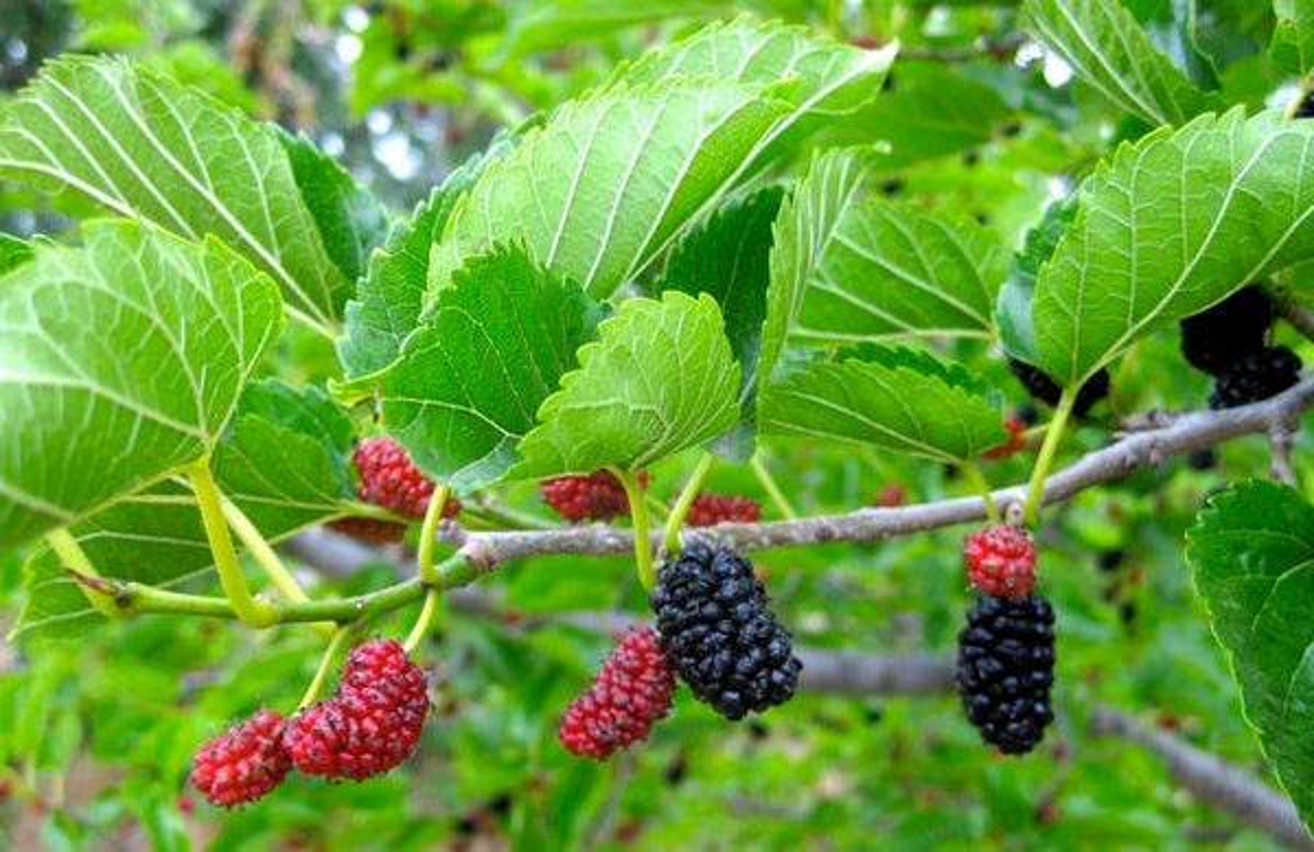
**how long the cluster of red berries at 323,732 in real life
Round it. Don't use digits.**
four centimetres

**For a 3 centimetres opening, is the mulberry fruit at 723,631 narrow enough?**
yes

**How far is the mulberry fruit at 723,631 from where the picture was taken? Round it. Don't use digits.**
twenty-seven centimetres

